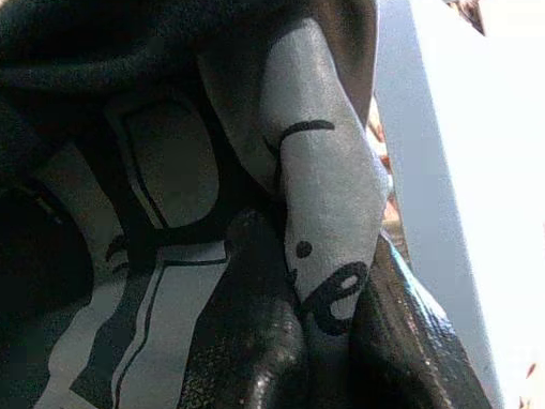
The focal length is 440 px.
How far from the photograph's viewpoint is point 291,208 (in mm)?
69

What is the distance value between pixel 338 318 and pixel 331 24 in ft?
0.164

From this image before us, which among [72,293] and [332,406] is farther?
[72,293]

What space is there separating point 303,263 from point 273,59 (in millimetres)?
34

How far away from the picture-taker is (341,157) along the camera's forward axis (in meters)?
0.066

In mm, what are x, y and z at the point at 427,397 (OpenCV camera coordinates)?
(19, 24, 55)

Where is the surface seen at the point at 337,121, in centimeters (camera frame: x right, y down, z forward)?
(1.0, -1.3, 6.8)

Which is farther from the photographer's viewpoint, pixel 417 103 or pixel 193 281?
pixel 417 103

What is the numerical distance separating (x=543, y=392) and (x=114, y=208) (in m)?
0.312

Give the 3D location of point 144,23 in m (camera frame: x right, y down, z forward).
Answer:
(-0.022, -0.031, 0.072)

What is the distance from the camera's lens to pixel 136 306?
127 millimetres

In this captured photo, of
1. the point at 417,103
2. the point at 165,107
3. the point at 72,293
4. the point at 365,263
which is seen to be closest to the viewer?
the point at 365,263

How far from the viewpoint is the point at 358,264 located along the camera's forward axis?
6.4cm

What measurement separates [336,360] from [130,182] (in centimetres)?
8.8

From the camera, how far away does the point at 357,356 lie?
0.062m

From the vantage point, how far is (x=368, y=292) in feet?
0.208

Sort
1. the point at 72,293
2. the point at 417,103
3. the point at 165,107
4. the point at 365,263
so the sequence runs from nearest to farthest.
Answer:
the point at 365,263
the point at 165,107
the point at 72,293
the point at 417,103

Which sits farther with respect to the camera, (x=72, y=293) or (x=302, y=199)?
(x=72, y=293)

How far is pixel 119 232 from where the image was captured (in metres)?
0.139

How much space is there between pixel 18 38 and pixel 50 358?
0.346 ft

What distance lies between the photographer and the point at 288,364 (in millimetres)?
56

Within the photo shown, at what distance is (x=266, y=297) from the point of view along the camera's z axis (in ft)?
0.206
